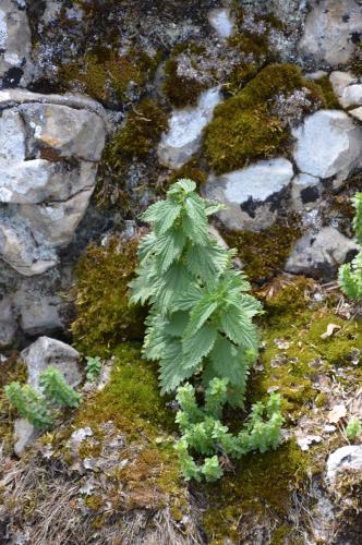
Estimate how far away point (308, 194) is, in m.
4.836
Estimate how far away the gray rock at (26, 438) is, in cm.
451.0
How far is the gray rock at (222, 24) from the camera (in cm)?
498.0
